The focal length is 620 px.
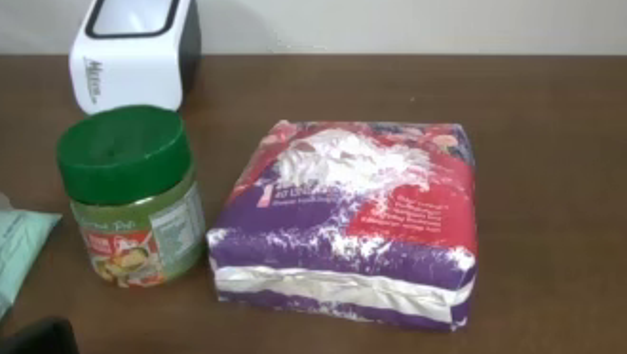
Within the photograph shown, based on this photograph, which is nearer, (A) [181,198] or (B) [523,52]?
(A) [181,198]

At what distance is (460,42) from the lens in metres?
0.601

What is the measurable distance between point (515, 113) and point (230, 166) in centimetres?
23.6

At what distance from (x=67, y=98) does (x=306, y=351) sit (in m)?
0.383

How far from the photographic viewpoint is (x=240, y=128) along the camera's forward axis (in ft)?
1.685

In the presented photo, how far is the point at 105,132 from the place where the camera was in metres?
0.341

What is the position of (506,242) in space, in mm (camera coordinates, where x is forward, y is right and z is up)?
(367, 117, -40)

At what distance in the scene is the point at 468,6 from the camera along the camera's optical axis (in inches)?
22.80

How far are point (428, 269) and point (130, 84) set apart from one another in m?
0.332

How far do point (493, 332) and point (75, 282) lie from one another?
23.6 cm

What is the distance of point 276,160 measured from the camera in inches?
13.41

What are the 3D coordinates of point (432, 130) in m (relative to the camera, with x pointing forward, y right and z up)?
(0.371, 0.073, 0.029)

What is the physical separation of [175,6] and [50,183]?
185 millimetres

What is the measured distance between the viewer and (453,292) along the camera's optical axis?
0.970 ft

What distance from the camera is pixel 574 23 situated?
57.0cm

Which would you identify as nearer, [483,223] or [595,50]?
[483,223]

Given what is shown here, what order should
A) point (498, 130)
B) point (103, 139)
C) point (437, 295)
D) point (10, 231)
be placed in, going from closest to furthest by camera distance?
point (437, 295), point (103, 139), point (10, 231), point (498, 130)

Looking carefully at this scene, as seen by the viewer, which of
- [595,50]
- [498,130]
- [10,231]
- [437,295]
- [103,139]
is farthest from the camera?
[595,50]

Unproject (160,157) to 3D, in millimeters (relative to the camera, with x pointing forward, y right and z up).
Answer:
(322, -76, 11)

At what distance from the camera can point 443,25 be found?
0.595 m

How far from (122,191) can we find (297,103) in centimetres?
24.6

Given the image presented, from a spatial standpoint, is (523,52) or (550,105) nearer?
(550,105)

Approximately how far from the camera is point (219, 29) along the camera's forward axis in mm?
637
